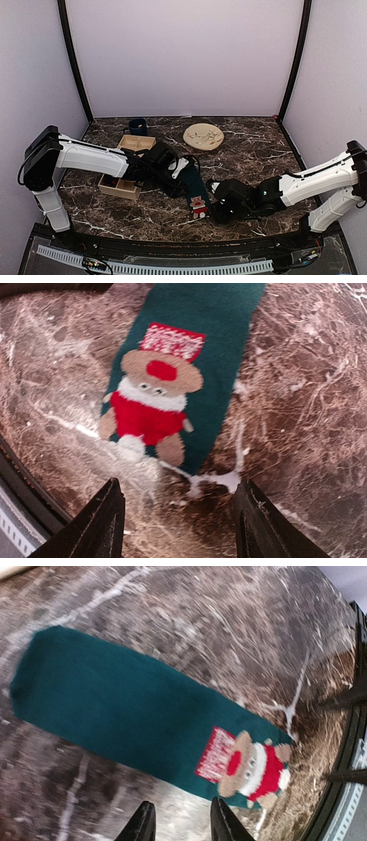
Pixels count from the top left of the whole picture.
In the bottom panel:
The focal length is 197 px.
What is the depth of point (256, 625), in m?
0.197
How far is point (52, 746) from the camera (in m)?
0.126
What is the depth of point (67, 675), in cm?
13.1
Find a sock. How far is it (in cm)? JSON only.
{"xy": [115, 710], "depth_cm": 13.5}
